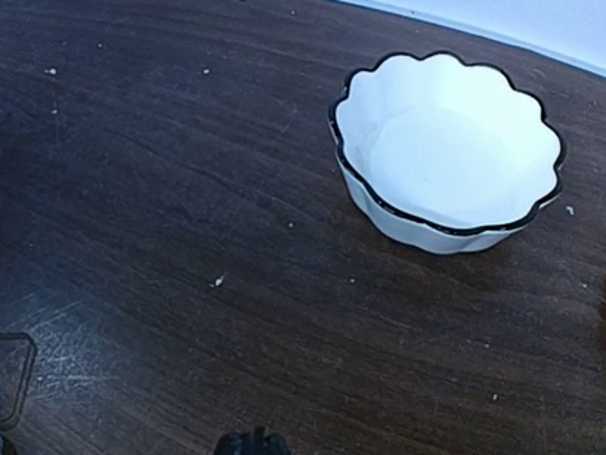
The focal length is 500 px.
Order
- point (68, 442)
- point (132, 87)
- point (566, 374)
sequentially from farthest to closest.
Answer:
point (132, 87), point (566, 374), point (68, 442)

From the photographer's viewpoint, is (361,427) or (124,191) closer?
(361,427)

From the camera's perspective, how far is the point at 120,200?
302 mm

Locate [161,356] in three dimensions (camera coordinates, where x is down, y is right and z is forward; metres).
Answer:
(0.068, -0.072, 0.248)

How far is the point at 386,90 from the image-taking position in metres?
0.311

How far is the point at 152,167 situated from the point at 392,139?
156 millimetres

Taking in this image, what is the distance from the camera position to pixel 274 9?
0.417 meters

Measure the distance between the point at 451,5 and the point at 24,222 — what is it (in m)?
0.391

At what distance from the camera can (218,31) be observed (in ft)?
1.307

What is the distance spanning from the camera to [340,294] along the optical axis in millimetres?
268

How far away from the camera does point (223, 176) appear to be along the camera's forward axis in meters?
0.312

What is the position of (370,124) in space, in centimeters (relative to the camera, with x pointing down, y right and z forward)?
(-6.3, 4.3, 30.8)

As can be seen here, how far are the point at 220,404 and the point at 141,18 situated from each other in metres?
0.348

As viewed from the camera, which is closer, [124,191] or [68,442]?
[68,442]

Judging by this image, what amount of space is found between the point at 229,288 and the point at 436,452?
13.9 centimetres

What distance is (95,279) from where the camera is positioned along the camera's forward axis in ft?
0.888

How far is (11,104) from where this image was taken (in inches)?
13.90

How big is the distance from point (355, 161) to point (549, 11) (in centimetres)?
25.1

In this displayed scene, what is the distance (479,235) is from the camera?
24.2 cm

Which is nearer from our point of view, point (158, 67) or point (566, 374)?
point (566, 374)

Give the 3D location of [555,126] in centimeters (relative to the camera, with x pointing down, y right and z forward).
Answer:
(-7.1, 19.0, 34.0)

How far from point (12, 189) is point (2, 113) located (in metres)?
0.091

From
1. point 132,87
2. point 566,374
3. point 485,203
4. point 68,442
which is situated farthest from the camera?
point 132,87
